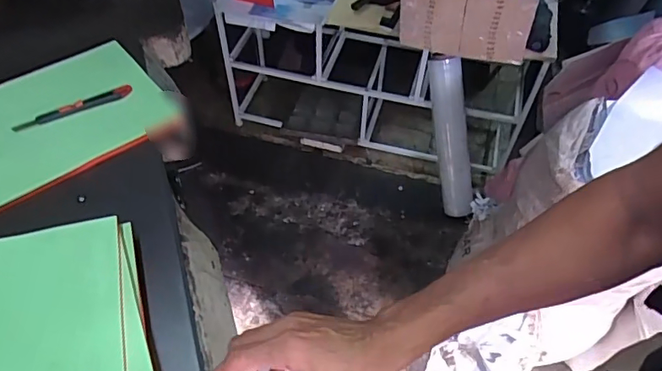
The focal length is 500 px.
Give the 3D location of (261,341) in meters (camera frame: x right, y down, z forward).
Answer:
(-0.055, 0.124, 0.395)

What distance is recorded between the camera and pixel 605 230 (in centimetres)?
38.9

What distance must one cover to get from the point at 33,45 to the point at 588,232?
3.006 feet

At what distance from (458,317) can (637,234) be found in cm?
15.5

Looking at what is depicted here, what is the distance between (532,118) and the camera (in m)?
1.626

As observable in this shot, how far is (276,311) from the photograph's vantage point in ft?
4.871

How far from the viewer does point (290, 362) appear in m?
0.380

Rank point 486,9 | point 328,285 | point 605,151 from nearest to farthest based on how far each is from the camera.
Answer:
point 605,151
point 486,9
point 328,285

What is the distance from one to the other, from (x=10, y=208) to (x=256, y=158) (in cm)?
124.5

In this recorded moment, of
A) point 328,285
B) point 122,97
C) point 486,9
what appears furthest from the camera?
point 328,285

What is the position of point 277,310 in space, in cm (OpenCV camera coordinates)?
(-15.9, 37.3, 148.5)

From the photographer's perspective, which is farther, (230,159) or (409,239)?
(230,159)

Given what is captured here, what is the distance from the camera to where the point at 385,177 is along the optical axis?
1.816 meters

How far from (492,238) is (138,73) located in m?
0.930

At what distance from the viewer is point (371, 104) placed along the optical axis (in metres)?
1.845

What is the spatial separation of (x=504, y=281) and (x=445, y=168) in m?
1.210

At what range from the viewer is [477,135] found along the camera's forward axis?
76.86 inches

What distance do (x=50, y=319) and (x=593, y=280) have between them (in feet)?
1.604

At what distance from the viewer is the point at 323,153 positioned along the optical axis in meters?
1.854

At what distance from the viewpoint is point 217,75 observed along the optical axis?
189.9 cm

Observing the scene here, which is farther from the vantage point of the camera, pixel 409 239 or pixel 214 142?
pixel 214 142

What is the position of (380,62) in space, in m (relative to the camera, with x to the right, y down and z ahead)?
(0.185, -0.459, 1.865)

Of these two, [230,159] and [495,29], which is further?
[230,159]
